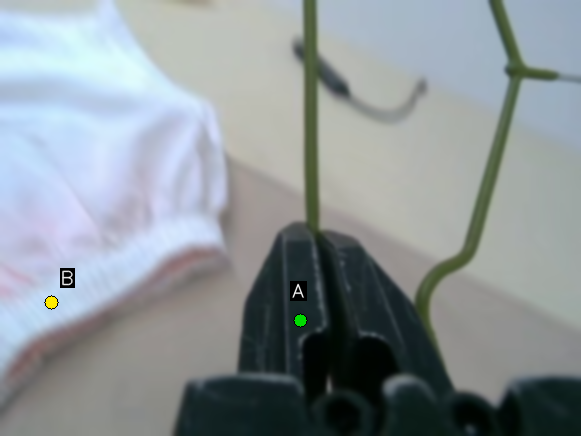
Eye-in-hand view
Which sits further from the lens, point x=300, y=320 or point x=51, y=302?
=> Comparing how far point x=51, y=302 and point x=300, y=320 are from the camera, the farther is point x=51, y=302.
